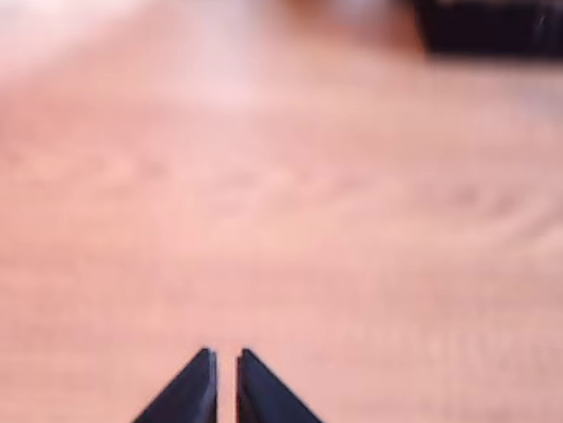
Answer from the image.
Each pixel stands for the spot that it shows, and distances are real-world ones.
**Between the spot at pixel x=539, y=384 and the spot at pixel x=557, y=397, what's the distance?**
roughly 0.7 cm

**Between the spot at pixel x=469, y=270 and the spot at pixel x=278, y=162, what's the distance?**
roughly 9.4 cm

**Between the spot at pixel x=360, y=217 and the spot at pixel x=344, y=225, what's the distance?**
roughly 0.9 cm

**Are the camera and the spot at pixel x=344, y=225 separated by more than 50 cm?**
no

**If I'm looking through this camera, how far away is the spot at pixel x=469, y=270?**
roughly 29.4 cm

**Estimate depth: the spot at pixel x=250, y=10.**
roughly 43.5 cm

